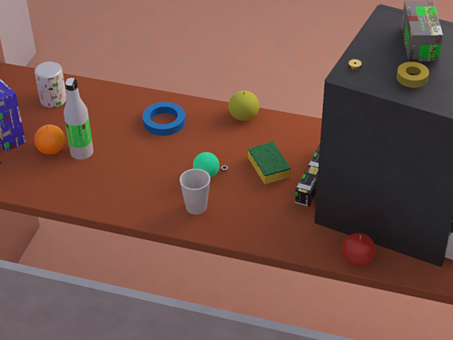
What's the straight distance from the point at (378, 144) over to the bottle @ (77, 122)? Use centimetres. Close to 79 cm.
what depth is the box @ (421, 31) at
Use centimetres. That's 199 cm.
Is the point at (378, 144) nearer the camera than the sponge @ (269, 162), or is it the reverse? Going with the point at (378, 144).
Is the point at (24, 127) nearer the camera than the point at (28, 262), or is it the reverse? That would be the point at (24, 127).
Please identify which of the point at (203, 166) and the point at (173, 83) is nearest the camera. I'd say the point at (203, 166).
